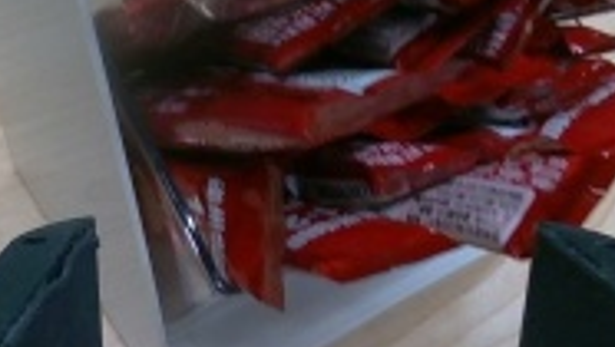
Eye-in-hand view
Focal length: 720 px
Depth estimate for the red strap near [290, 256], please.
I can't answer that: there isn't a red strap in the photo.
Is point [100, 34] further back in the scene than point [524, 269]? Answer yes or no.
No
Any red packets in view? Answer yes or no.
Yes
